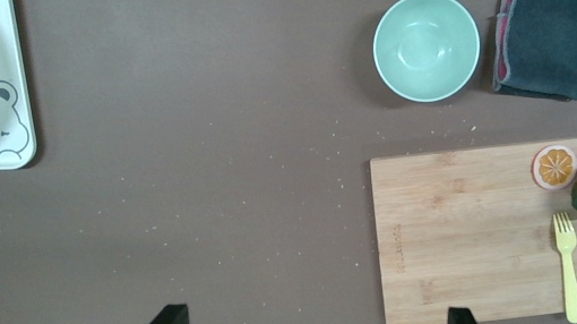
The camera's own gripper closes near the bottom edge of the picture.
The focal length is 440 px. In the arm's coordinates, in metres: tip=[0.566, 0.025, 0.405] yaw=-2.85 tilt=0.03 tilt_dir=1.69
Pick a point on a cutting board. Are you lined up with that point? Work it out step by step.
Cutting board: pixel (465, 236)
Spot straight below the gripper: (341, 157)
Error right in the image ≈ 0.160 m
Error up in the image ≈ -0.106 m
Image right, in the arm's axes = (cos(yaw), sin(yaw)) = (cos(-2.85), sin(-2.85)) = (-0.958, -0.287)
Image up, in the arm's axes = (-sin(yaw), cos(yaw)) = (0.287, -0.958)
Move = error right × image right + error up × image up = 0.160 × (-0.958, -0.287) + (-0.106) × (0.287, -0.958) = (-0.184, 0.056) m
New position = tip + move = (0.566, 0.025) + (-0.184, 0.056) = (0.382, 0.081) m
Distance to move = √((-0.184)² + 0.056²) = 0.192 m
Lined up (within 0.02 m)? 0.192 ≥ 0.02, so no
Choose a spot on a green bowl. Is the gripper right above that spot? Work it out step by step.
Green bowl: pixel (428, 36)
Spot straight below the gripper: (341, 157)
Error right in the image ≈ 0.107 m
Error up in the image ≈ 0.147 m
Image right, in the arm's axes = (cos(yaw), sin(yaw)) = (cos(-2.85), sin(-2.85)) = (-0.958, -0.287)
Image up, in the arm's axes = (-sin(yaw), cos(yaw)) = (0.287, -0.958)
Move = error right × image right + error up × image up = 0.107 × (-0.958, -0.287) + 0.147 × (0.287, -0.958) = (-0.060, -0.172) m
New position = tip + move = (0.566, 0.025) + (-0.060, -0.172) = (0.506, -0.147) m
Distance to move = √((-0.060)² + (-0.172)²) = 0.182 m
Lined up (within 0.02 m)? 0.182 ≥ 0.02, so no
